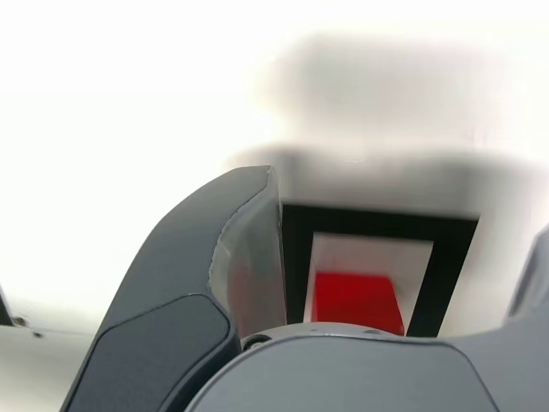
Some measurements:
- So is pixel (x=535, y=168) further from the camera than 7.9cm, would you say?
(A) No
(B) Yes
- (B)
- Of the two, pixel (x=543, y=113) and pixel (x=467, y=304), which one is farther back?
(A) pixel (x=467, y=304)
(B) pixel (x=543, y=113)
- (A)
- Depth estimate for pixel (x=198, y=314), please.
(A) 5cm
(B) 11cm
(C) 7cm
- (C)
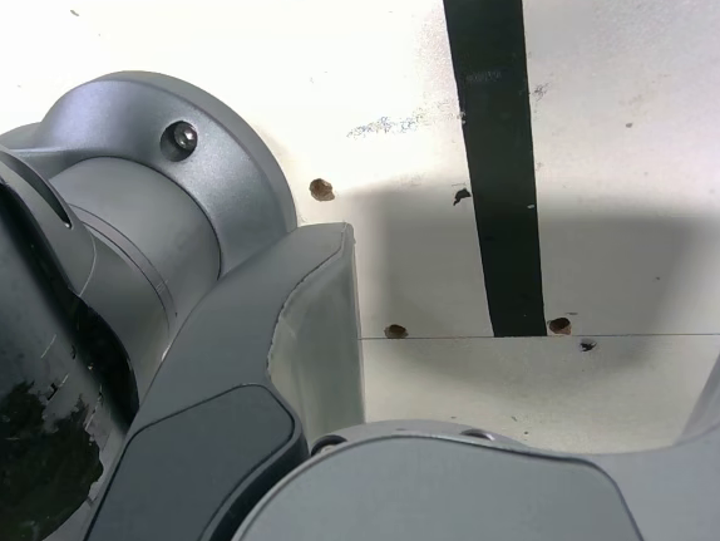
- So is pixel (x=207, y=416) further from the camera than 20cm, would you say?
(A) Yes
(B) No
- (B)
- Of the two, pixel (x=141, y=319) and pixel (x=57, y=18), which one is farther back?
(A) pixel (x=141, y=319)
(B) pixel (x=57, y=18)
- (B)
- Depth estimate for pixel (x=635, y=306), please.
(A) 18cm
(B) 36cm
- (A)
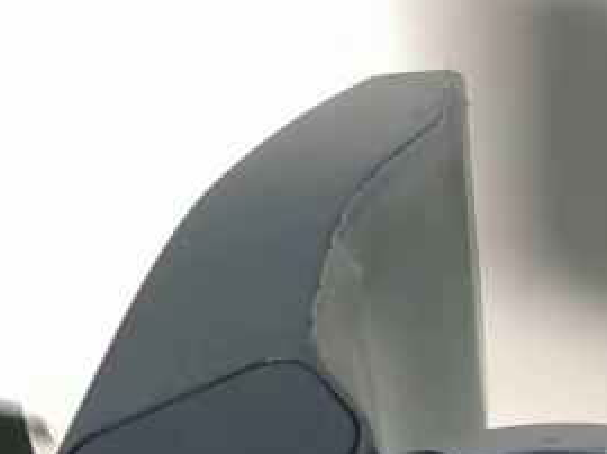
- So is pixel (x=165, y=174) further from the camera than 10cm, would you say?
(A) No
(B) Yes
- (B)
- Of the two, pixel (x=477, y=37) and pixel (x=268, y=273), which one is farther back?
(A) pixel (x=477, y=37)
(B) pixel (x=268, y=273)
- (A)
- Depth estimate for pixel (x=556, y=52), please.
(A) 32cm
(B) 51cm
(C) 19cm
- (C)
